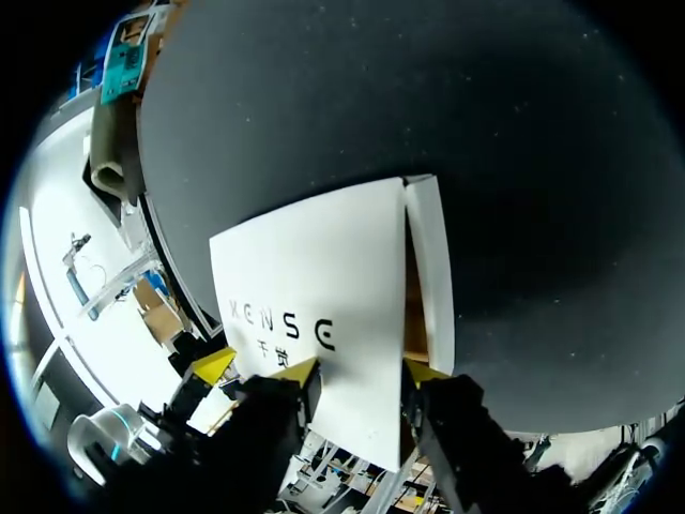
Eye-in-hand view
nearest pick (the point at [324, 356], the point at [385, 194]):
the point at [385, 194]
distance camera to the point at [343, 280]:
3.8 inches
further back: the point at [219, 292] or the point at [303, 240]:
the point at [219, 292]
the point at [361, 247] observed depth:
3.5 inches
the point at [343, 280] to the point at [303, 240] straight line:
1.2 inches
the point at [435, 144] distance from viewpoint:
3.5 inches
